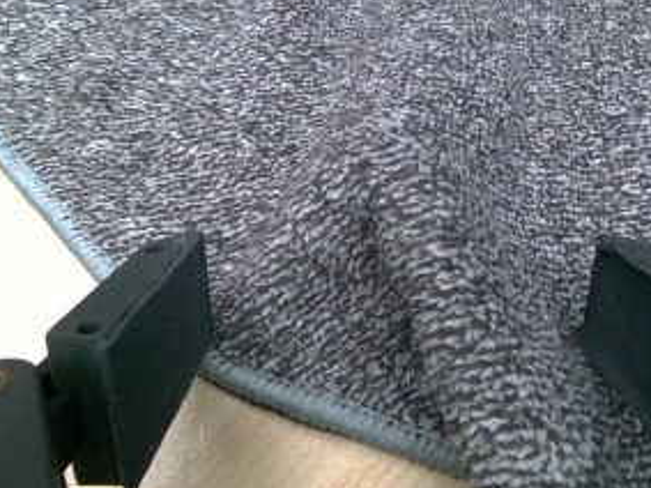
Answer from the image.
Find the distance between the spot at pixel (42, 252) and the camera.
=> Roughly 12.6 centimetres.
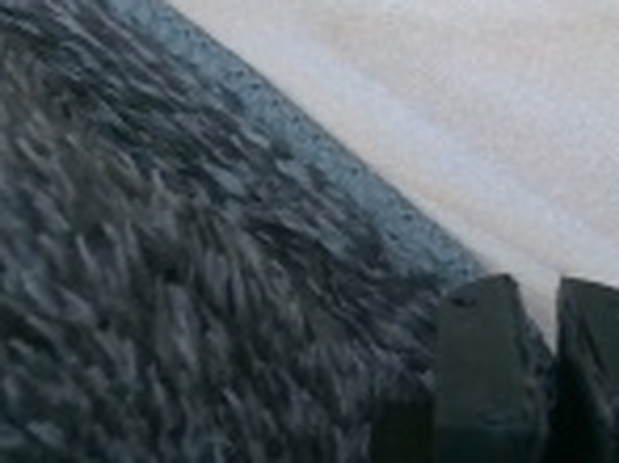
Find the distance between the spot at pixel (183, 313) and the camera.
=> Roughly 10.2 centimetres.
